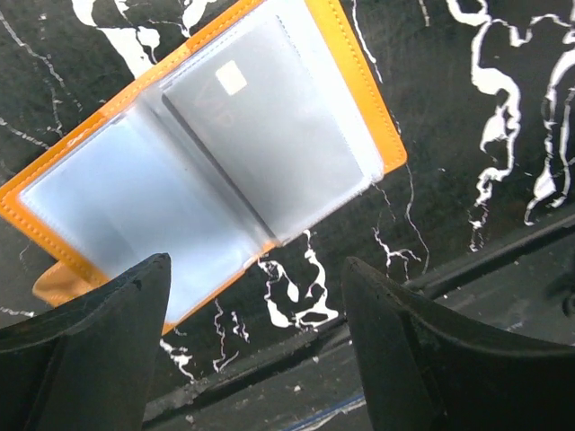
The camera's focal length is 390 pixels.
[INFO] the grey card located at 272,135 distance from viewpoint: 164 mm
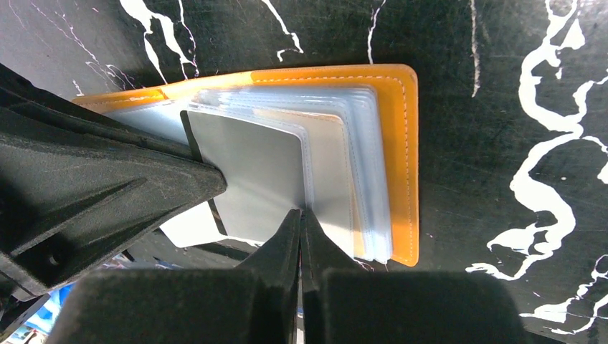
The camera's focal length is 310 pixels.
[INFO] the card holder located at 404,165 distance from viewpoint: 112 mm
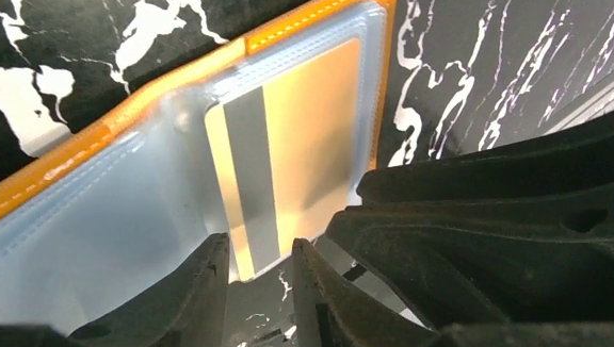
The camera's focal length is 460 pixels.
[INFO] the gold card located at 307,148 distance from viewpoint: 155 mm
